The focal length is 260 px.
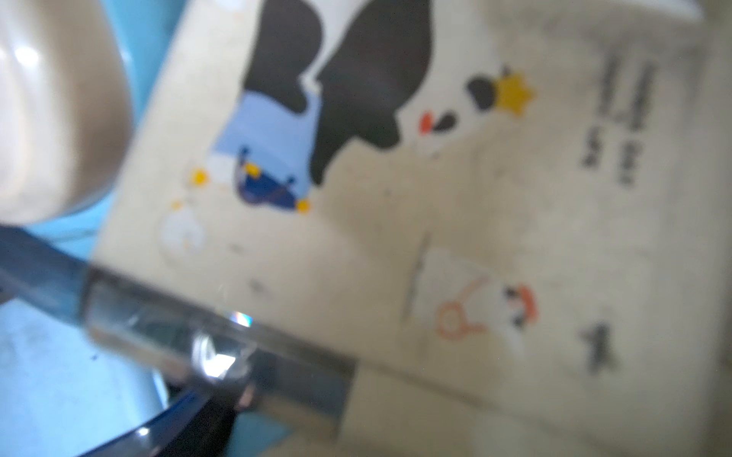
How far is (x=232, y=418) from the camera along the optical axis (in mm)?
72

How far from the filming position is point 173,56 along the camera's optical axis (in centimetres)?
5.7

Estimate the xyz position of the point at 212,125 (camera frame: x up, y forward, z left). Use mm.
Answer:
(21, 58, 33)

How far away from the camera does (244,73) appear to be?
58 millimetres

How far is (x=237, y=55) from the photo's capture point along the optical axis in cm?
5.8

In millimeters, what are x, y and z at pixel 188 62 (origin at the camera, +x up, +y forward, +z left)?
(34, 57, 38)

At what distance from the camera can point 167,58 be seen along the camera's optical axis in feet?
0.18

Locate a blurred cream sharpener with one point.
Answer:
(435, 237)

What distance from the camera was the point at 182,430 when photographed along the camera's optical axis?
2.69 inches

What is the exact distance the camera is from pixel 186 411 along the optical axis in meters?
0.07

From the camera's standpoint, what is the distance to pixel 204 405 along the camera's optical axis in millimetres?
71
